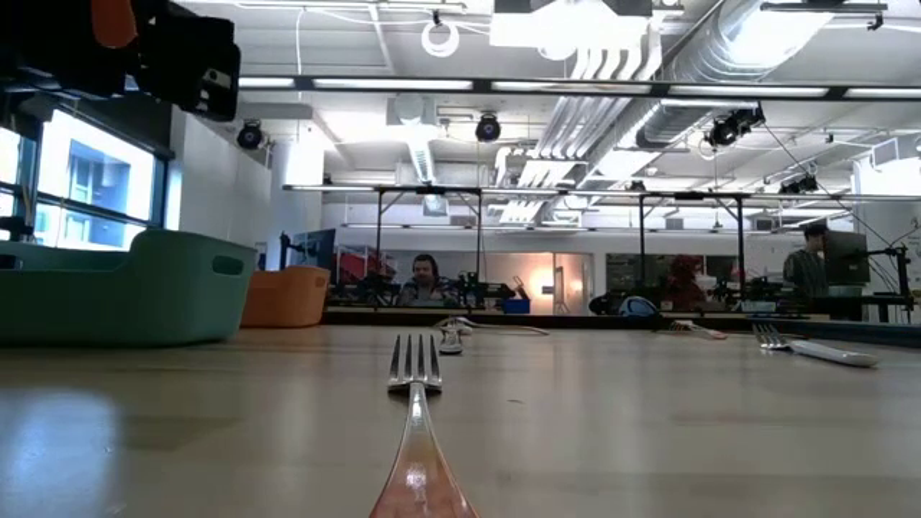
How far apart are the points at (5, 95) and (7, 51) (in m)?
0.148
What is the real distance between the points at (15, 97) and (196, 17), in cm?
22.4
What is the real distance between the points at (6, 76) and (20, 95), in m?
0.115
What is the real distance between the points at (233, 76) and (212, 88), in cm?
1.9
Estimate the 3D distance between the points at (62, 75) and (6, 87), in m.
0.065
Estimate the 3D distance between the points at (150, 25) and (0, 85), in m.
0.096
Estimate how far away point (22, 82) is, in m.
0.273
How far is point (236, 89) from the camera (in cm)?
33.4
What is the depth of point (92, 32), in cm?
21.4
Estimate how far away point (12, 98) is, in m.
0.359
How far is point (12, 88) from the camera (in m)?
0.286
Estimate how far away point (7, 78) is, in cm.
26.7
